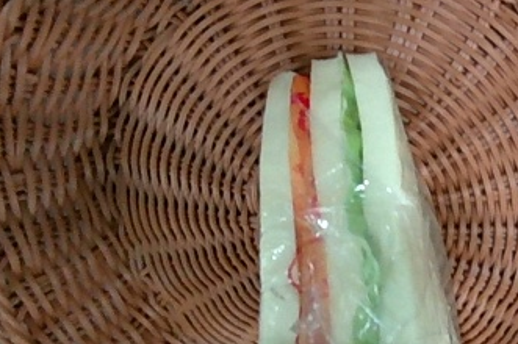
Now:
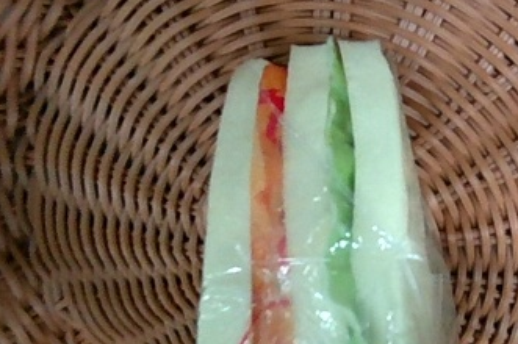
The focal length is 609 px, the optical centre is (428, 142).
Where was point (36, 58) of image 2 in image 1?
[121, 81]
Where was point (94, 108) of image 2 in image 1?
[165, 116]
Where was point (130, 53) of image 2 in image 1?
[191, 73]
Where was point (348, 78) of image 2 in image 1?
[354, 81]
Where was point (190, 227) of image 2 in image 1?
[241, 203]
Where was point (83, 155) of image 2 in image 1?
[158, 153]
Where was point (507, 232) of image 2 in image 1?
[483, 191]
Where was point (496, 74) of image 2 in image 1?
[465, 71]
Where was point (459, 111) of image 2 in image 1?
[439, 101]
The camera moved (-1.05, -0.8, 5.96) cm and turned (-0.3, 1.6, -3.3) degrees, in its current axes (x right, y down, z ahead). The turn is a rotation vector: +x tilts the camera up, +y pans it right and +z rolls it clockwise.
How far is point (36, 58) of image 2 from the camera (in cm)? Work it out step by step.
Same point in image 1: (121, 81)
Lens distortion: small
Without the rotation = (121, 81) rotated by (0.3, -1.6, 3.3) degrees = (103, 59)
Parallax in x = 103 − 36 = 67 px
Pixels from centre = 103 − 428 = -325 px
Depth = (focal length × move right − pixels from centre × move ahead) ÷ parallax = (609 × (-1.05) − (-325) × 5.96) ÷ 67 = (-639.45 − (-1937)) ÷ 67 = 1297.55 ÷ 67 = 19.4 cm
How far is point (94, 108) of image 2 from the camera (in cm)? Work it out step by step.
Same point in image 1: (165, 116)
Lens distortion: small
Without the rotation = (165, 116) rotated by (0.3, -1.6, 3.3) degrees = (147, 97)
Parallax in x = 147 − 94 = 53 px
Pixels from centre = 147 − 428 = -281 px
Depth = (focal length × move right − pixels from centre × move ahead) ÷ parallax = (609 × (-1.05) − (-281) × 5.96) ÷ 53 = (-639.45 − (-1674.76)) ÷ 53 = 1035.31 ÷ 53 = 19.5 cm
